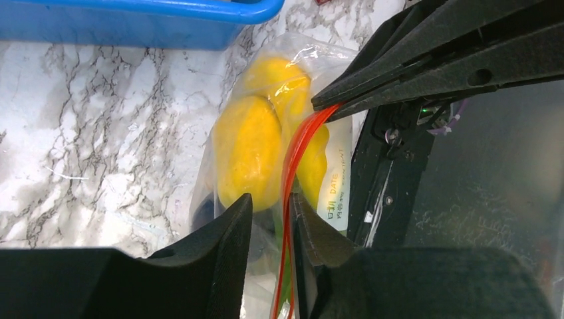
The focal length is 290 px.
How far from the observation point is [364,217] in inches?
16.41

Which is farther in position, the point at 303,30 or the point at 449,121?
the point at 449,121

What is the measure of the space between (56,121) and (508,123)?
0.712 metres

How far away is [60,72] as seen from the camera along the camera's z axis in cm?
31.1

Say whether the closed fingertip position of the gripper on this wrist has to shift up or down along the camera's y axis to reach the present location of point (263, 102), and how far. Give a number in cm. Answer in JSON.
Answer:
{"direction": "up", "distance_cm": 6.1}

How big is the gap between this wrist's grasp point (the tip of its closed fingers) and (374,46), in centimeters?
11.1

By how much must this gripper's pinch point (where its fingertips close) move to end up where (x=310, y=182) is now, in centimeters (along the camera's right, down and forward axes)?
(2.4, -0.6, 3.1)

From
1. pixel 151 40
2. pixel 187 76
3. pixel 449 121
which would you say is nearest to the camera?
pixel 151 40

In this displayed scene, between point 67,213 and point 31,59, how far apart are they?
169 millimetres

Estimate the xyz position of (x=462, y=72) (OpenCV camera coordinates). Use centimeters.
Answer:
(8.2, -4.2, 13.2)

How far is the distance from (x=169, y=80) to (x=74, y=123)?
112mm

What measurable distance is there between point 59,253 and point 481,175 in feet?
1.973

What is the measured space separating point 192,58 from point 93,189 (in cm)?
19.1

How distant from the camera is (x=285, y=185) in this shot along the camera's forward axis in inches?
6.49

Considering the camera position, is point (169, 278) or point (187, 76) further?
point (187, 76)

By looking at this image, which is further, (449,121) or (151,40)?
(449,121)

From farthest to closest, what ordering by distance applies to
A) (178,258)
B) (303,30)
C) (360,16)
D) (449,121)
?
(449,121) > (360,16) > (303,30) > (178,258)

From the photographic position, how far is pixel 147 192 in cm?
32.6

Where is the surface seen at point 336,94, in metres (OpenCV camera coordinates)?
(0.028, -0.037, 0.156)

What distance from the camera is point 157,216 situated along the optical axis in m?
0.327

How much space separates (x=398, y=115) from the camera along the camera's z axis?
44.2 centimetres

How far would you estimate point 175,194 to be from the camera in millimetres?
336

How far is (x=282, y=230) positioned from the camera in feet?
0.572

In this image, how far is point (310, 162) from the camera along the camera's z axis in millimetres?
178

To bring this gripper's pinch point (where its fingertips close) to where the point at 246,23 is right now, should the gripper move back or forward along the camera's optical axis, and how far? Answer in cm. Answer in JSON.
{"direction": "forward", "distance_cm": 11.2}

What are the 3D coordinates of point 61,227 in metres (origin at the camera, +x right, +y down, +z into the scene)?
(-0.231, 0.067, 0.295)

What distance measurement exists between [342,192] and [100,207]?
0.266 m
